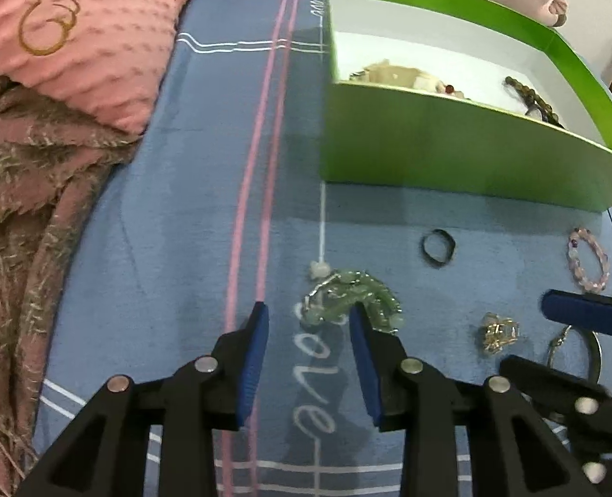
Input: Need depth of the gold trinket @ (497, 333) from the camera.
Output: I'd estimate 0.128 metres.
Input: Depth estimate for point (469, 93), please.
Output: Approximately 0.207 metres.
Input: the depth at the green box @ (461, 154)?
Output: The green box @ (461, 154) sits about 0.134 metres away.
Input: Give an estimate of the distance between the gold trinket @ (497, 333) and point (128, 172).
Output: It's about 0.239 metres.
